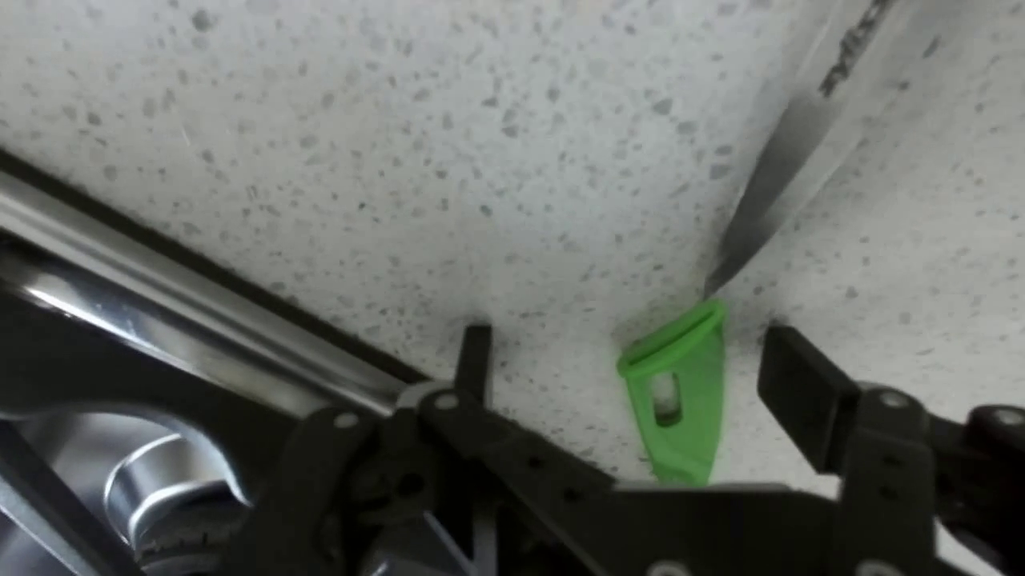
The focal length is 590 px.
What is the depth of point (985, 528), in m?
0.113
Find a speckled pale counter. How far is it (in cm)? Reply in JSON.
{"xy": [400, 160], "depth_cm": 12.7}
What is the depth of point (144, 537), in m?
0.235
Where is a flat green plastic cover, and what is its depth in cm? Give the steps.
Pixel: (701, 400)
Edge pixels: (627, 392), (723, 392)
Span in pixels = 723 − 627 = 96 px
Real span ≈ 2.8 cm
Distance = focal length × real span ÷ span in pixels = 590 × 2.8 ÷ 96 = 17.2 cm
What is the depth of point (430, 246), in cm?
14.1
